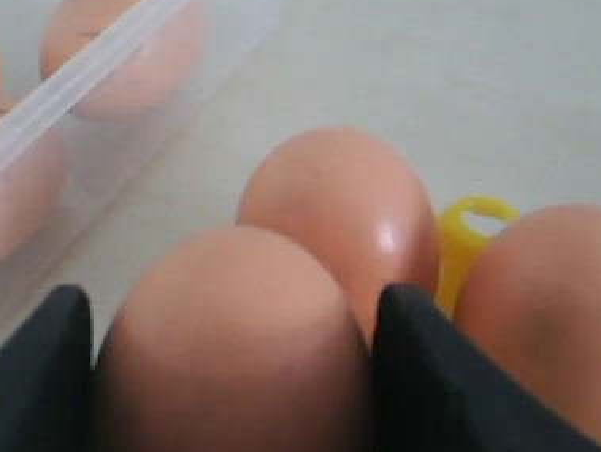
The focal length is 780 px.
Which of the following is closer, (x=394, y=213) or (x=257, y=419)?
(x=257, y=419)

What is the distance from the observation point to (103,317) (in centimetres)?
20.6

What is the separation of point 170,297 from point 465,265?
8.0 centimetres

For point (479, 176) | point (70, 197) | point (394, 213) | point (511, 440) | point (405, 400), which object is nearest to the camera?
point (511, 440)

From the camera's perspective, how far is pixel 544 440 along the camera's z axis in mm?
82

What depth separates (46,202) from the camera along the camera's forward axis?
199 mm

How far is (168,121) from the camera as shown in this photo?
0.783ft

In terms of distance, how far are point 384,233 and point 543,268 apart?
27mm

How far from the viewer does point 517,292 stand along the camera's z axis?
0.140 m

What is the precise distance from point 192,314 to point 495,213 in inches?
3.83

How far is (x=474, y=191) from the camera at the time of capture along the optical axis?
0.235 m

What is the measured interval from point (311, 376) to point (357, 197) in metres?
0.053

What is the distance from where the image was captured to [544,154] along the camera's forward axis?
0.799ft

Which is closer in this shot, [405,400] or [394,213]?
[405,400]

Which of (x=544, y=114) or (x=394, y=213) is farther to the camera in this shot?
(x=544, y=114)

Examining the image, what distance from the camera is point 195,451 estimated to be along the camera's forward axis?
0.093 meters

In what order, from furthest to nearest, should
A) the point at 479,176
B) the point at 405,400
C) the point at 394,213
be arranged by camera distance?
the point at 479,176 → the point at 394,213 → the point at 405,400

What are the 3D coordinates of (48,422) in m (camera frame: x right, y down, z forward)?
(-0.030, 0.023, 0.094)

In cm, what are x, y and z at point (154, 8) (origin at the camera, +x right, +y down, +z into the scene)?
(-3.8, -5.6, 19.7)

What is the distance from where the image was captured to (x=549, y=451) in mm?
80

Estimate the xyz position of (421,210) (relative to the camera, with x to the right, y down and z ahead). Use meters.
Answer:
(0.023, -0.003, 0.151)

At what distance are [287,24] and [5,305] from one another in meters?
0.140
